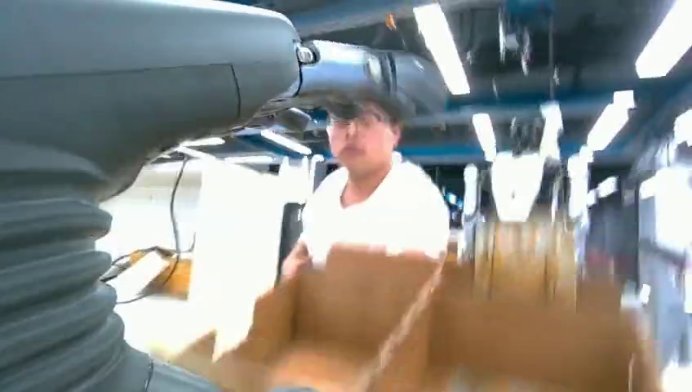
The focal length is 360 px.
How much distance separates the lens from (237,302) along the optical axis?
619mm

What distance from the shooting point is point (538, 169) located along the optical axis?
5.522 feet

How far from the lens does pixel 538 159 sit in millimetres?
1693
